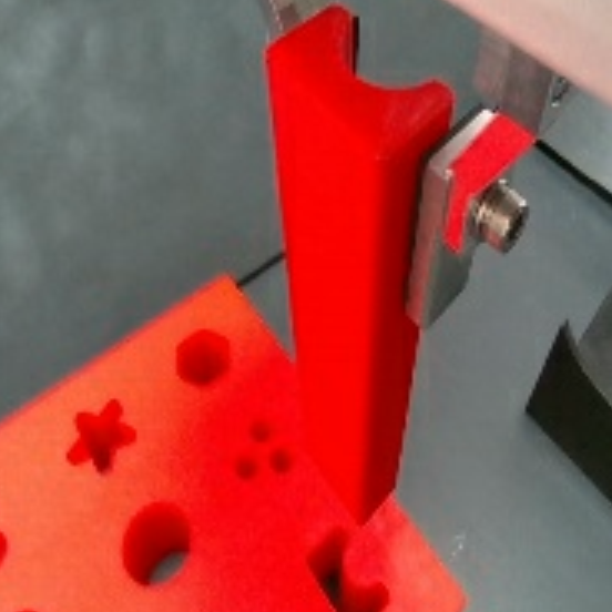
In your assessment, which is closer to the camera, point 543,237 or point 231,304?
point 231,304

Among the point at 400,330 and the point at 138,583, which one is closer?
the point at 400,330

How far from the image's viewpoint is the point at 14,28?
0.365 metres

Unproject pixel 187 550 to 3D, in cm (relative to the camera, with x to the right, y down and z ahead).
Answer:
(-7.3, 11.5, 32.4)

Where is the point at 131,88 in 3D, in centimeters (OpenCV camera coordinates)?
(-12.8, -12.1, 39.9)

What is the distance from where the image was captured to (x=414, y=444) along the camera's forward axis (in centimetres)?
36.7

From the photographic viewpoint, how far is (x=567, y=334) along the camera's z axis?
328mm

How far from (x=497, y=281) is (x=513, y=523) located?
17.4cm

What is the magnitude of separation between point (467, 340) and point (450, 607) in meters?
0.193

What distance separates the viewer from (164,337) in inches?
13.84

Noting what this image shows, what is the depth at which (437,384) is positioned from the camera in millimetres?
395

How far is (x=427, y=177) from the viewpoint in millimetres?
108

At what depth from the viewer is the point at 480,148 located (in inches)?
4.23

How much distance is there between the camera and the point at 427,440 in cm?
36.9

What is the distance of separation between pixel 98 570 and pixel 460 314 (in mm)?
304

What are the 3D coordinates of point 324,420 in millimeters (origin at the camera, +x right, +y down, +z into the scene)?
(7, 32, 194)

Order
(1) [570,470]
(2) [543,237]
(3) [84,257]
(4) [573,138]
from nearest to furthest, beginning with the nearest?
1. (1) [570,470]
2. (3) [84,257]
3. (2) [543,237]
4. (4) [573,138]

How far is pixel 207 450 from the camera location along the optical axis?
308mm

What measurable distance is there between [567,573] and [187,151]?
0.355 metres

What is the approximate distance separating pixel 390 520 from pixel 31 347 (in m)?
0.259

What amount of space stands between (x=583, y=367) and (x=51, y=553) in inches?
12.80

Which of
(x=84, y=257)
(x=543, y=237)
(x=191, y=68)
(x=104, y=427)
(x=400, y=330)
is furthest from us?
(x=543, y=237)

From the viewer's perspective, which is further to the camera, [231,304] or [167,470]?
[231,304]
